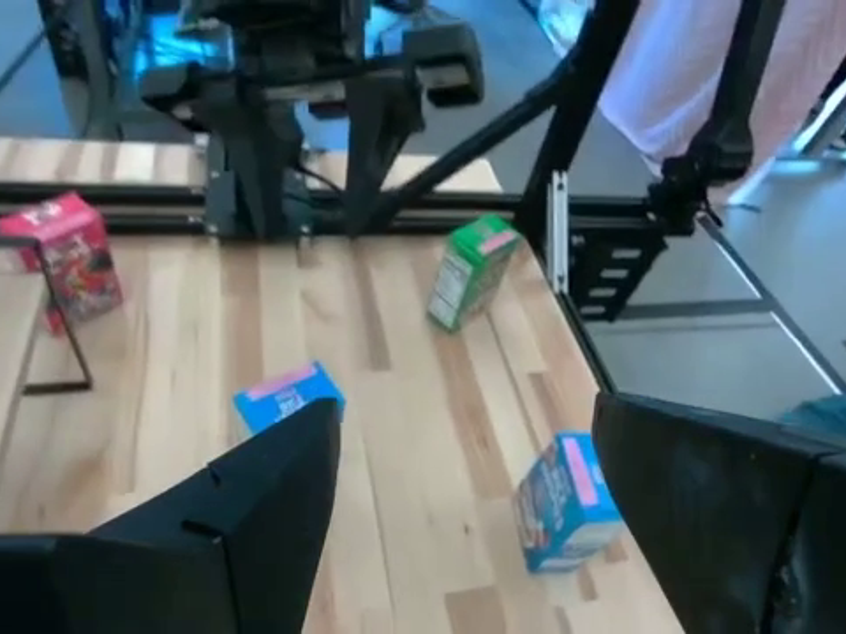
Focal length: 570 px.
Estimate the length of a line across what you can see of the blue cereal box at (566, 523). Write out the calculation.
Actual size ≈ 9.5 cm
Endpoints: (541, 455), (581, 562)
Apparent size = sqrt((581 - 541)^2 + (562 - 455)^2) = 114 px
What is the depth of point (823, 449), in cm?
6.2
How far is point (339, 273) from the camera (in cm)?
70.0
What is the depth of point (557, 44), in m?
3.745
